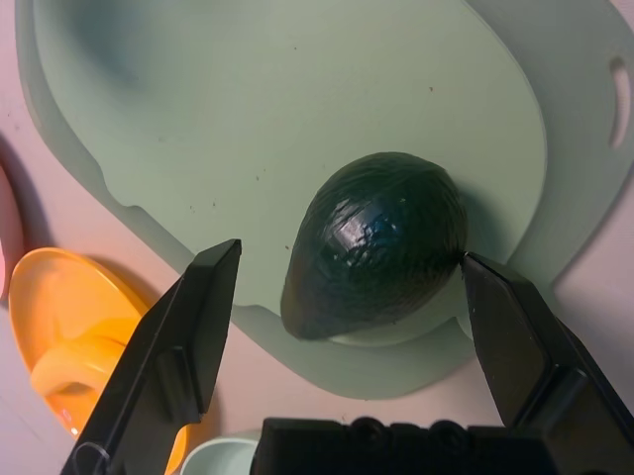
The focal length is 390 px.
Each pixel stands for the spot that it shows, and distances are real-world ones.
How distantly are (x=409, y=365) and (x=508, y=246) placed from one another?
0.254 feet

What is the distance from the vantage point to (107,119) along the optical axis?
0.804 ft

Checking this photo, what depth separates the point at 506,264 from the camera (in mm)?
154

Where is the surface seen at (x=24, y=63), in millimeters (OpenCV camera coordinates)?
(-203, -123, 271)

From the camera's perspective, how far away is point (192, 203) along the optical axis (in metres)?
0.23

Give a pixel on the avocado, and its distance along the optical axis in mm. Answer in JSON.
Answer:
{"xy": [377, 243], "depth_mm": 109}

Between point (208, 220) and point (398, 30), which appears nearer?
point (398, 30)

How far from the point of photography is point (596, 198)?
0.440ft

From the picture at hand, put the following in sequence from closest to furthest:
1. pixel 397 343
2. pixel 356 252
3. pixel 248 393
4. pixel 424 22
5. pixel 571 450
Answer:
pixel 571 450 → pixel 356 252 → pixel 424 22 → pixel 397 343 → pixel 248 393

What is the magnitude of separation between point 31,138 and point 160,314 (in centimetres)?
28.9

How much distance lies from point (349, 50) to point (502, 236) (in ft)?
0.32

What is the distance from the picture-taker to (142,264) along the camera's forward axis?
27.2cm

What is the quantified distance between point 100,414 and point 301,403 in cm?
18.9

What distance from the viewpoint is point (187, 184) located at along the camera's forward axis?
22.8 cm

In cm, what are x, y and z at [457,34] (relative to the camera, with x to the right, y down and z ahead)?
(5.1, -7.4, 13.9)

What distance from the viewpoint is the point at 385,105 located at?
0.16 meters

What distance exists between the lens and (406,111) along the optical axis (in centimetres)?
15.6

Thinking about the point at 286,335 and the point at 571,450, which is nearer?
the point at 571,450
